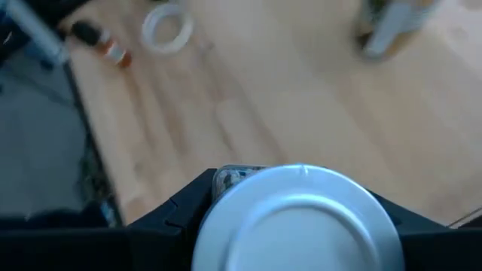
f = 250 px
how far is the white-lidded jar located at <296, 218> away from the gripper tips
(in m) Round it. Reply in plain English. Distance from the fingertips to the white-lidded jar located at <296, 218>: 0.05m.
